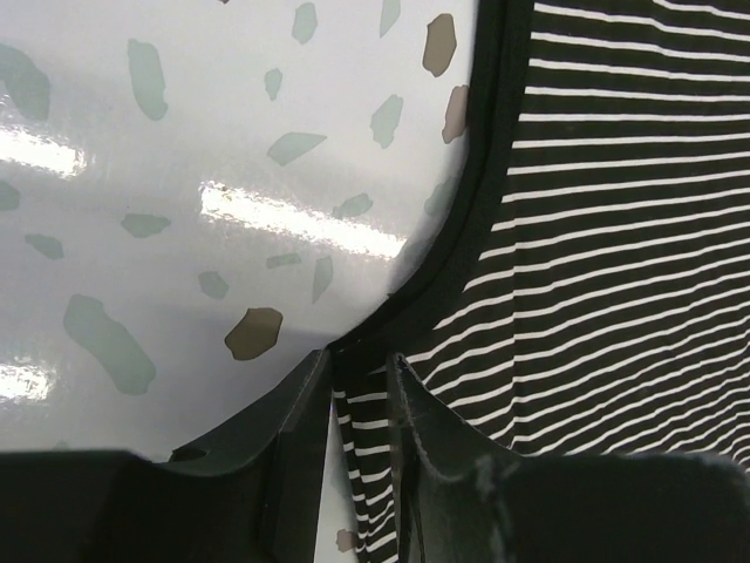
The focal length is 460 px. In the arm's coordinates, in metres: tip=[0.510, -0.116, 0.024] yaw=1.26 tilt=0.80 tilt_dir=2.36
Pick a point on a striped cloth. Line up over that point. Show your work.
Striped cloth: at (594, 333)
Going straight down, the gripper lands at: (352, 357)
Error right in the image ≈ 0.120 m
Error up in the image ≈ -0.005 m (measured in the arm's xy plane; from this camera angle, the point appears above the landing spot)
Image right, in the arm's axes = (cos(yaw), sin(yaw)) = (cos(1.26), sin(1.26)) = (0.306, 0.952)
Image up, in the arm's axes = (-sin(yaw), cos(yaw)) = (-0.952, 0.306)
Move = error right × image right + error up × image up = 0.120 × (0.306, 0.952) + (-0.005) × (-0.952, 0.306) = (0.041, 0.113) m
Target = tip + move = (0.510, -0.116) + (0.041, 0.113) = (0.551, -0.003) m
Distance to move = √(0.041² + 0.113²) = 0.120 m
Already lined up (within 0.02 m)? 0.120 ≥ 0.02, so no
